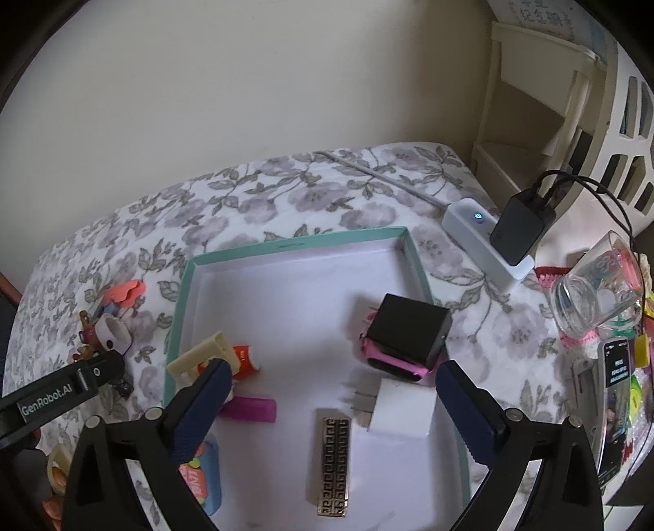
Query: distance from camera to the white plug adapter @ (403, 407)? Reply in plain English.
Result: From the lens, the white plug adapter @ (403, 407) is about 15.1 cm away.
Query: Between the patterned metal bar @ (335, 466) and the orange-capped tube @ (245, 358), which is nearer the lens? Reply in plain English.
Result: Of the orange-capped tube @ (245, 358) and the patterned metal bar @ (335, 466), the shallower in depth is the patterned metal bar.
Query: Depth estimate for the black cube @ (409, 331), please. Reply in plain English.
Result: From the lens, the black cube @ (409, 331) is about 16.0 cm away.
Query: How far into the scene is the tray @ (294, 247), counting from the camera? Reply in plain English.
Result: The tray @ (294, 247) sits 24.4 cm from the camera.
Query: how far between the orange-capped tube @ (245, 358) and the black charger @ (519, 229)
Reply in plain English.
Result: The estimated distance from the black charger @ (519, 229) to the orange-capped tube @ (245, 358) is 25.7 cm.
